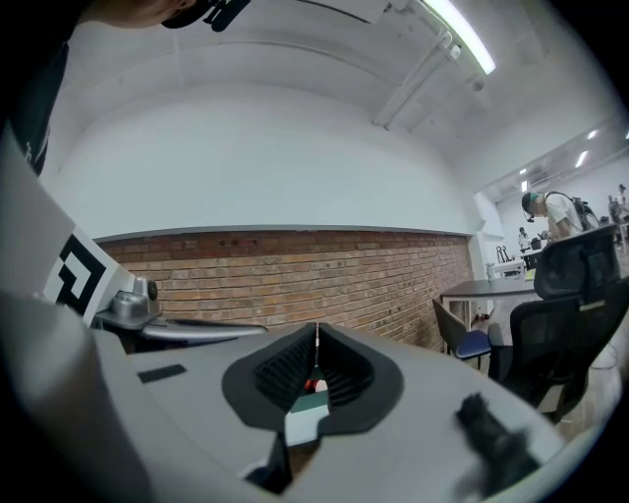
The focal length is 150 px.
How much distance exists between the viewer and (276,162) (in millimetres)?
855

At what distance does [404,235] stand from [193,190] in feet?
5.424

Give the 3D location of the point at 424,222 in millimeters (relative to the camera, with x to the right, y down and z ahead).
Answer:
(1010, -284, 1229)

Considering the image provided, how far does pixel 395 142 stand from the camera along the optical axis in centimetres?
143.0

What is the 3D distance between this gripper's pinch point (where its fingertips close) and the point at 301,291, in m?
0.799

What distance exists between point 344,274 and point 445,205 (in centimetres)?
170.8

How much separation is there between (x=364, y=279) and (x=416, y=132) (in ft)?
8.379

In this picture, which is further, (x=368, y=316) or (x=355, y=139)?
(x=355, y=139)

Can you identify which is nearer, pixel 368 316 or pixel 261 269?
pixel 261 269

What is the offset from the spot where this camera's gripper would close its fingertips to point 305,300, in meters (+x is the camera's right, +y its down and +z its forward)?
(-0.071, 0.238, 0.767)

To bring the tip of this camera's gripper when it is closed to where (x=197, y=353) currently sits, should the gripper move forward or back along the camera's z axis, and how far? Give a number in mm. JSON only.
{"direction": "back", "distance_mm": 57}

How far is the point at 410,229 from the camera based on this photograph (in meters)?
1.152

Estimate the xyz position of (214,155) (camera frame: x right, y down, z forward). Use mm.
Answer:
(-652, -610, 727)

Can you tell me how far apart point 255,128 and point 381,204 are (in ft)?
3.692

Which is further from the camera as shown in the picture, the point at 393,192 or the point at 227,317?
the point at 393,192

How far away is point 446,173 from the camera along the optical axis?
184.3 cm

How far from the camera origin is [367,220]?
3.225 ft

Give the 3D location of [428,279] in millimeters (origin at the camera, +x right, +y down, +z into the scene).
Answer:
(1114, 277, 1295)

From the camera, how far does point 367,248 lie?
3.616ft

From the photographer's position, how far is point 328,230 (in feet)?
3.368

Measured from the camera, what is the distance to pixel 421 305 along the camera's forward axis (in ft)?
3.915

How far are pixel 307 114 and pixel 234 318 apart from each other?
1.702 meters

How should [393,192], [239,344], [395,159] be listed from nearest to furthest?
[239,344] → [393,192] → [395,159]

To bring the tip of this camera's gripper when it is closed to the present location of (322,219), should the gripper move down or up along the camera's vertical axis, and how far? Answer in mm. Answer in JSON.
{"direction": "up", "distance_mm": 248}

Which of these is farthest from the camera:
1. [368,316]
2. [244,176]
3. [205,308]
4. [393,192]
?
[393,192]

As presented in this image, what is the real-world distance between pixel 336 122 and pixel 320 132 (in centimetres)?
30.8

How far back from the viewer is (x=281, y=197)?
2.678 feet
